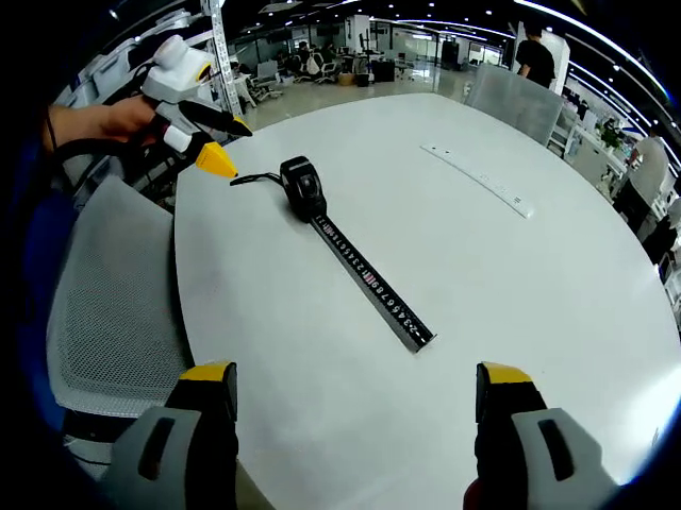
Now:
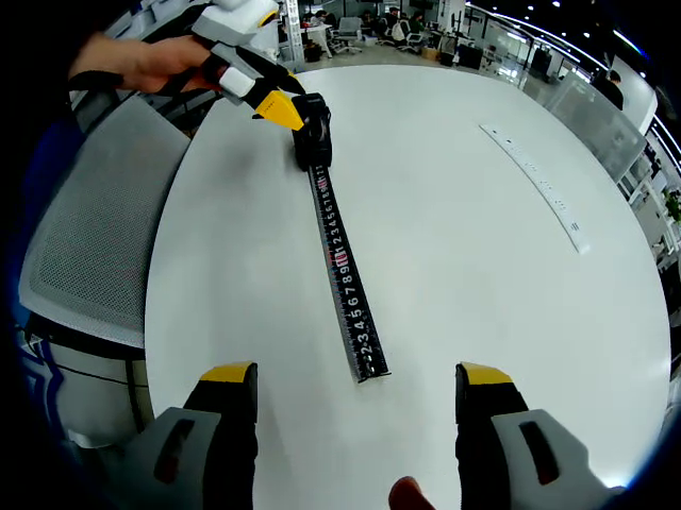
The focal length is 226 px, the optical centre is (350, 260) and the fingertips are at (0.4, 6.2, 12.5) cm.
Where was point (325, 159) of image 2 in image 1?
[321, 210]
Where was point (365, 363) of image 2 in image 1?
[416, 337]
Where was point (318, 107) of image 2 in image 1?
[306, 170]
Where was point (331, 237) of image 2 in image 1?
[355, 266]
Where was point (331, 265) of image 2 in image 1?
[364, 285]
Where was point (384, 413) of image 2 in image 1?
[442, 368]
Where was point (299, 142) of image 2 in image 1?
[295, 201]
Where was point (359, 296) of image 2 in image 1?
[393, 297]
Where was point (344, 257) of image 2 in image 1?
[371, 276]
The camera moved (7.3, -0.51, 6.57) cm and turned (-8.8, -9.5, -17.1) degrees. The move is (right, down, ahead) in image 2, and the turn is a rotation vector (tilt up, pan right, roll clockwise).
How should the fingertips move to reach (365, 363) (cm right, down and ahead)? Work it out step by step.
Same point in image 1: (416, 337)
Lens distortion: small
With the camera's turn undone = (416, 337) rotated by (8.8, 9.5, 17.1) degrees = (433, 325)
Parallax in x = 433 - 365 = 68 px
Pixels from centre = 433 - 350 = 83 px
Depth = (focal length * move right - pixels from centre * move ahead) / parallax = (226 * 7.3 - 83 * 6.57) / 68 = (1649.8 - 545.31) / 68 = 1104.49 / 68 = 16.2 cm
Right of the camera: about 1.2 cm
Down from the camera: about 8.0 cm
From the fingertips = (right, down, depth) - fingertips = (1.2, 8.0, 16.2) - (0.4, 6.2, 12.5) = (0.8, 1.8, 3.7) cm
Between the fingers? no
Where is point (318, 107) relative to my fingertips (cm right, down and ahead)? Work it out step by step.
Same point in image 1: (306, 170)
Lens distortion: too large to triangulate
Estimated depth: about 21.2 cm
Right of the camera: about -3.5 cm
Down from the camera: about -17.3 cm
From the fingertips = (right, down, depth) - fingertips = (-3.5, -17.3, 21.2) - (0.4, 6.2, 12.5) = (-3.9, -23.5, 8.7) cm
Between the fingers? no
